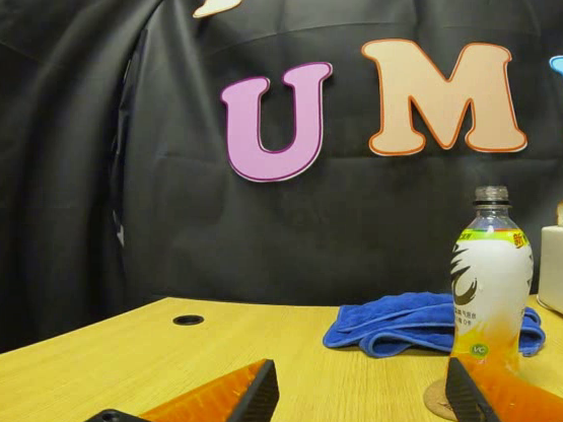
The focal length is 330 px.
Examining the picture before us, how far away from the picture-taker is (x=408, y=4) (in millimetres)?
672

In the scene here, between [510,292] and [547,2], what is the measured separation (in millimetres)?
1061

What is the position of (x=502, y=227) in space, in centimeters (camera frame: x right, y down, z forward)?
(15.6, 1.3, 19.2)

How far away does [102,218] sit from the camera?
739 mm

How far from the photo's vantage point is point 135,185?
2.553 feet

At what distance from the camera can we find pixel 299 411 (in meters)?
0.247

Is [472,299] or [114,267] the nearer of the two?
[472,299]

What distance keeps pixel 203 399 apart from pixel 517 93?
2.826 feet

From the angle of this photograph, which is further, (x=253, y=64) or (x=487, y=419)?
(x=253, y=64)

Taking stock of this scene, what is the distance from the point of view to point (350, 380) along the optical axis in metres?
0.301

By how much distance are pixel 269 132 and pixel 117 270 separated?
0.552 meters

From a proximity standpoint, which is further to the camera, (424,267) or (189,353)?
(424,267)

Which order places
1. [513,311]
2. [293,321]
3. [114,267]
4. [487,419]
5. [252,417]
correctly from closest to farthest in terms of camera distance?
1. [487,419]
2. [252,417]
3. [513,311]
4. [293,321]
5. [114,267]

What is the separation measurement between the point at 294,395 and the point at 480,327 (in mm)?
199

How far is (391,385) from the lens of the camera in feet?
0.905

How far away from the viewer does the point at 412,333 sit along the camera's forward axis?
1.174 feet

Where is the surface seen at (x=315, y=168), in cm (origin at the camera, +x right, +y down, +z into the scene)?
(7.8, -11.1, 74.8)

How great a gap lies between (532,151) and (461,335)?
0.635m

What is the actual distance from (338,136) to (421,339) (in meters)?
0.538

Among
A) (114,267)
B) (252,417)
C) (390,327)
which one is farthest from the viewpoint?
(114,267)

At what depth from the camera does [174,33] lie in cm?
90.2

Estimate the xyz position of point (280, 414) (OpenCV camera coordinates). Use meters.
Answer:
(-0.014, 0.207, 0.243)

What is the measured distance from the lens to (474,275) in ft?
0.641
